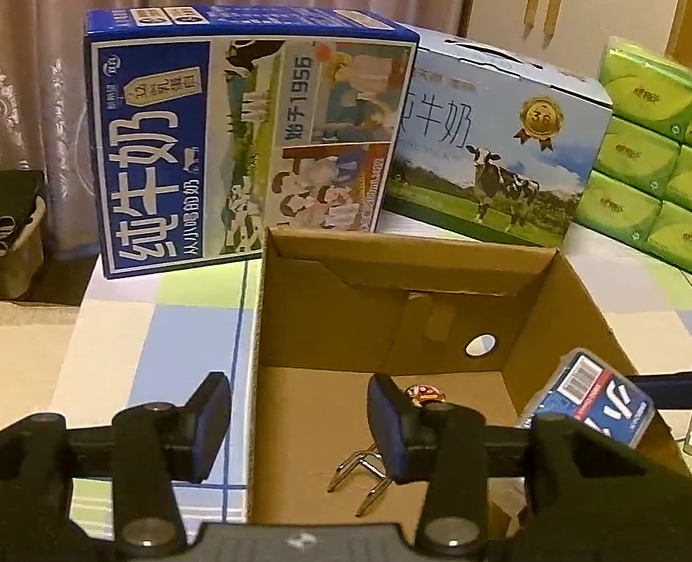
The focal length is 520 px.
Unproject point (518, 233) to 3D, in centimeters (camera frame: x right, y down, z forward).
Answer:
(19.7, -5.2, 56.5)

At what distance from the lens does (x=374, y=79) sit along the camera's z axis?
42.2 cm

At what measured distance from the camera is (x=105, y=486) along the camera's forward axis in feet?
0.930

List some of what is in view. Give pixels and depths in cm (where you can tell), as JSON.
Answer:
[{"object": "open cardboard box", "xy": [329, 318], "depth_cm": 36.4}, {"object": "small toy car", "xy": [423, 392]}, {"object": "metal wire clip", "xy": [360, 470]}]

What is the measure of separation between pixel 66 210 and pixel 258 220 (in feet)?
4.136

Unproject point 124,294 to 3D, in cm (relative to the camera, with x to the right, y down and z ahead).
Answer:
(-19.3, 1.3, 42.4)

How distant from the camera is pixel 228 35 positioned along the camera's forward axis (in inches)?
13.46

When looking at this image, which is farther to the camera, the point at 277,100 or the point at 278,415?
the point at 277,100

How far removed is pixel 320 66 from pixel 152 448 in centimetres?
37.1

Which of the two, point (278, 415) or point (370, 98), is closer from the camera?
point (278, 415)

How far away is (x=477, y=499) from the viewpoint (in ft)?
0.232

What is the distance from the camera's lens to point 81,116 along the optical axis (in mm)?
1304

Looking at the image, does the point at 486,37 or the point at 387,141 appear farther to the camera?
the point at 486,37

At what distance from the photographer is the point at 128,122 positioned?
13.71 inches

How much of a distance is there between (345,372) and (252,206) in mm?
169

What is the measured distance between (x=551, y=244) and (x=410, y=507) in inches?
14.30

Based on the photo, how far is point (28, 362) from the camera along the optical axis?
65.2 centimetres

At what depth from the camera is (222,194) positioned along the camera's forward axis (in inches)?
16.88
